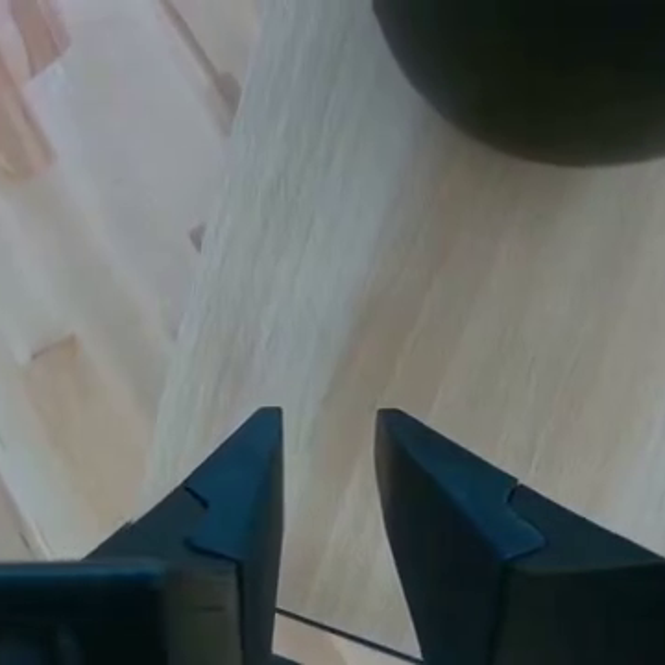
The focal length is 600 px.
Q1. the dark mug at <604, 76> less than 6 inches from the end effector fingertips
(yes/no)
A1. yes

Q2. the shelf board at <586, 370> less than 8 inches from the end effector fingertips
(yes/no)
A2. yes

